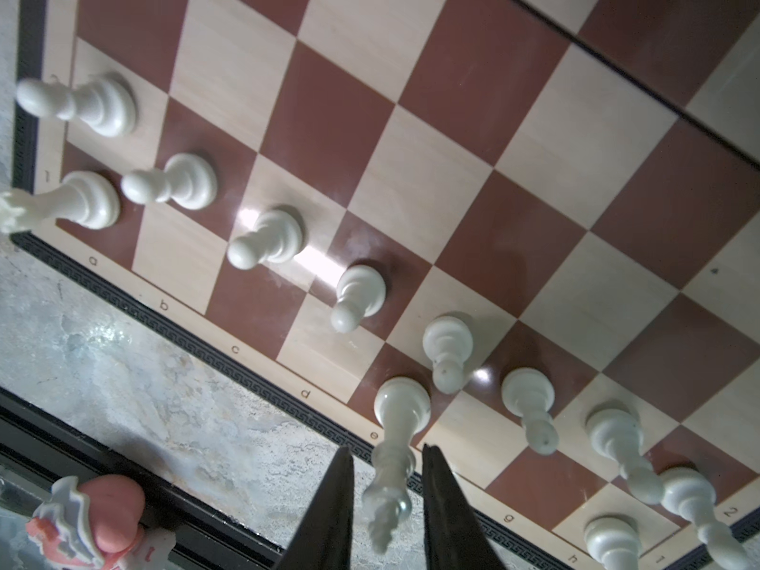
Estimate the straight-line distance from the gripper tips to the board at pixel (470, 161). (in inches) No need to be exact. Answer in a sentence.
Answer: The distance from the fingertips to the board is 3 in.
